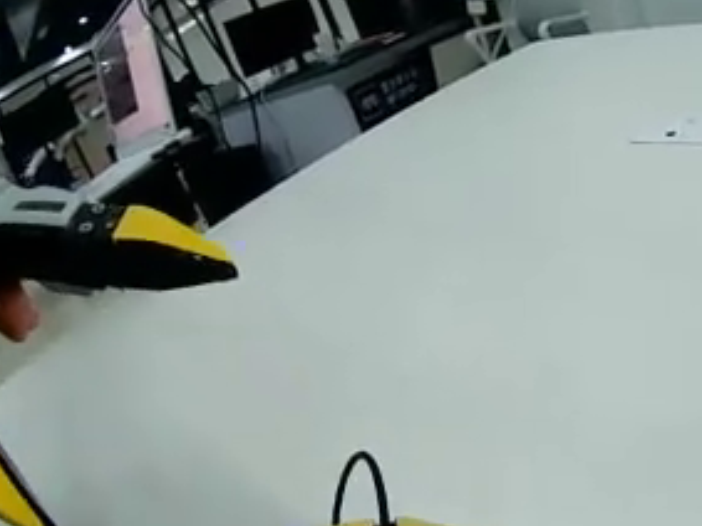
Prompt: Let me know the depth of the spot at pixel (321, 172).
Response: Around 0.687 m.

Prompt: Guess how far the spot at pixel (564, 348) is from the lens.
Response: 0.235 m.

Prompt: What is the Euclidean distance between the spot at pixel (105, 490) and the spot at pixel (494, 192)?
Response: 0.361 m

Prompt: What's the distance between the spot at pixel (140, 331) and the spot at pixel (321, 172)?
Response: Around 0.331 m.

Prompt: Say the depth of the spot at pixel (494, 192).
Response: 0.418 m.

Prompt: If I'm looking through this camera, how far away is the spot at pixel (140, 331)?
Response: Around 0.460 m.

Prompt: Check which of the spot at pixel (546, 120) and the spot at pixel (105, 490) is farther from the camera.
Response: I think the spot at pixel (546, 120).

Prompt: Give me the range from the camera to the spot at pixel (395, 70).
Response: Close to 2.243 m.

